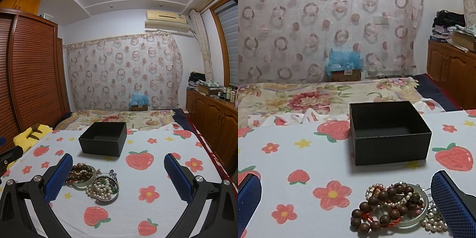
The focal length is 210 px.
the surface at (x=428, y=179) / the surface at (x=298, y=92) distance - 1.223m.
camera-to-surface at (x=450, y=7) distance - 2.050m.
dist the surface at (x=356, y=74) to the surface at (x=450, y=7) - 1.403m.
